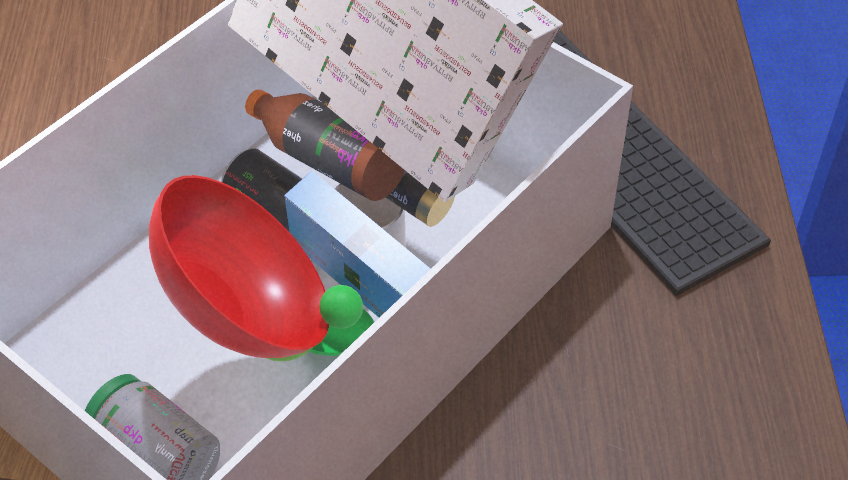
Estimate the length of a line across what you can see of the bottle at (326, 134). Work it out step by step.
Real size ≈ 5.8 cm
Edge pixels: (309, 165), (337, 115)
Size in the image = √((337 − 309)² + (165 − 115)²) = 57 px
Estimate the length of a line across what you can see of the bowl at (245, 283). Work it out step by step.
Real size ≈ 19.1 cm
Edge pixels: (159, 197), (309, 347)
Size in the image = √((309 − 159)² + (347 − 197)²) = 212 px
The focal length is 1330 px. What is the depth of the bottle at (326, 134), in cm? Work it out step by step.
Distance = focal length × real size / size in the image = 1330 × 5.8 / 57 = 135.3 cm
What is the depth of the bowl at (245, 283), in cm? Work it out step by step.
Distance = focal length × real size / size in the image = 1330 × 19.1 / 212 = 119.8 cm
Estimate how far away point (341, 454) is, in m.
1.204
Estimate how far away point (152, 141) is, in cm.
140.3
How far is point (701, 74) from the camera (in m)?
1.626
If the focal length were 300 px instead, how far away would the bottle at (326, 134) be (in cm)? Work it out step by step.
Distance = focal length × real size / size in the image = 300 × 5.8 / 57 = 30.5 cm
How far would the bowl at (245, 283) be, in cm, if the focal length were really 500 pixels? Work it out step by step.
Distance = focal length × real size / size in the image = 500 × 19.1 / 212 = 45.0 cm
